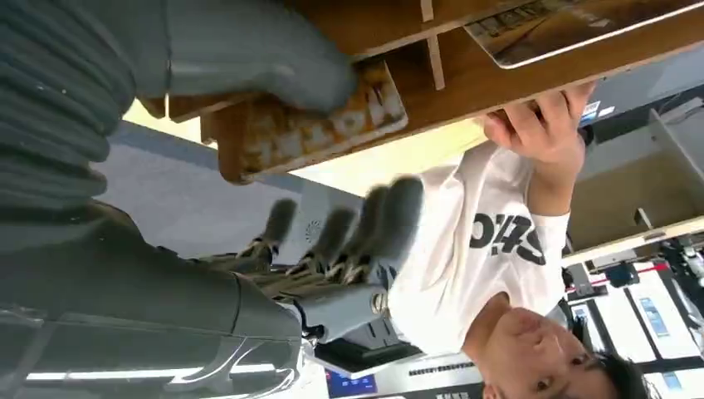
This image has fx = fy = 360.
Who's farther from the camera here, pixel <405, 282> or pixel <533, 251>? Pixel <533, 251>.
If I'm looking through this camera, how far away is pixel <600, 174> (centimetres)? A rough figure will do. Around 249 centimeters.
what is distance of pixel <611, 190> to the camera
Measure in centimetres. A rough figure will do. Around 241 centimeters.
If you stretched a string from pixel <653, 179> straight to pixel <422, 321>, how long would it be (centimetres)? A rough figure will do. Around 253 centimeters.
How much larger is the depth of pixel <653, 179> than that of pixel <476, 137> (centimetres)? A rough figure will do. Around 182 centimeters.
